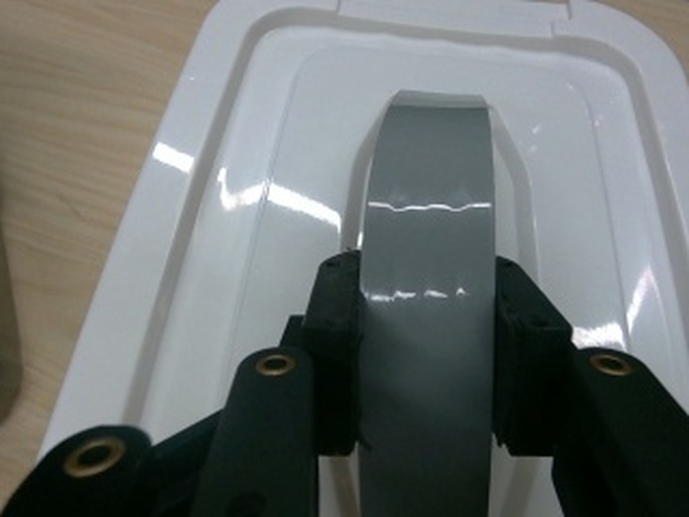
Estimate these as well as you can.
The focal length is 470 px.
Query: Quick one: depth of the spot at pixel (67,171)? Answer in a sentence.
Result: The spot at pixel (67,171) sits 25.4 centimeters from the camera.
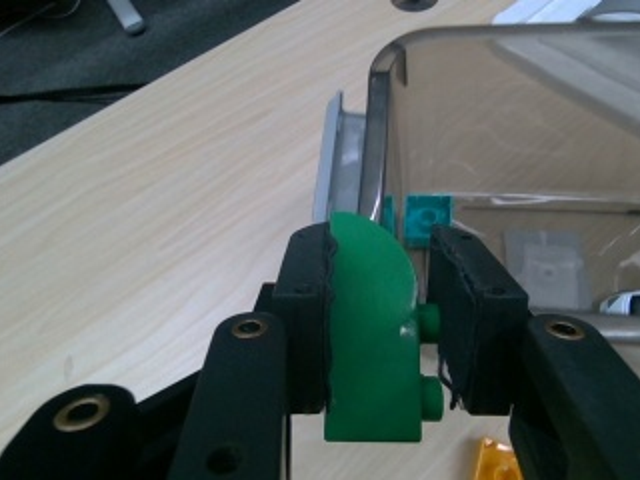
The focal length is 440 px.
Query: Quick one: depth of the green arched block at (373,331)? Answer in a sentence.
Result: The green arched block at (373,331) sits 9.1 centimeters from the camera.
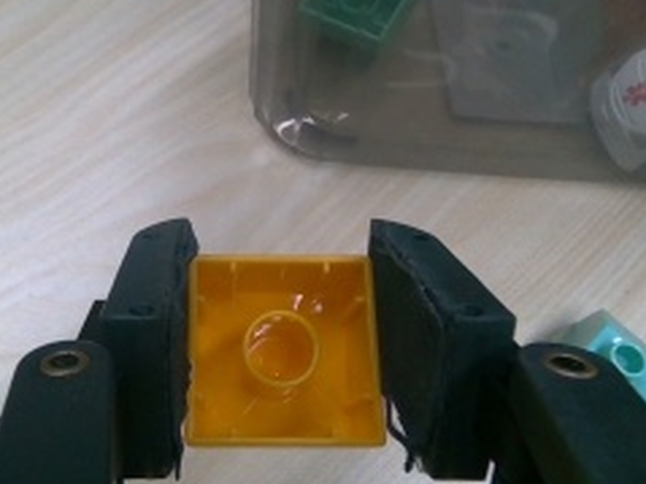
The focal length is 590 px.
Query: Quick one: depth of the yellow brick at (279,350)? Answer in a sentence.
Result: The yellow brick at (279,350) sits 8.9 centimeters from the camera.
